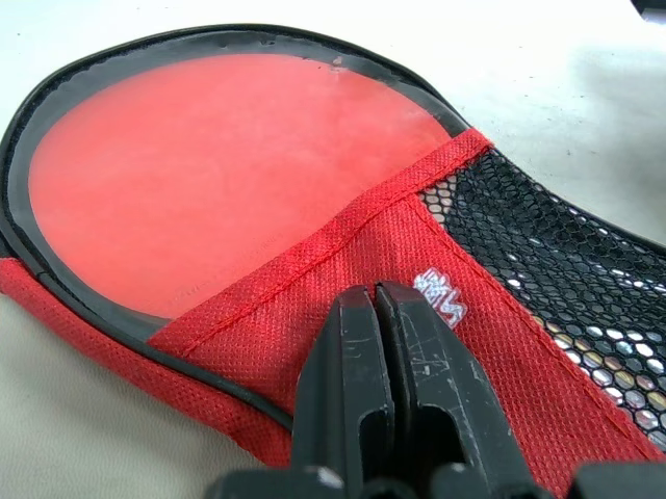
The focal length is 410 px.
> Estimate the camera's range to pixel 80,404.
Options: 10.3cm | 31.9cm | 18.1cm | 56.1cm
10.3cm
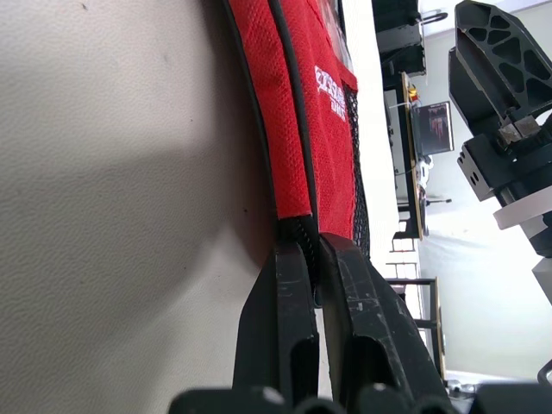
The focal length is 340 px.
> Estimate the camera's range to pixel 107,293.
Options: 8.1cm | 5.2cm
8.1cm
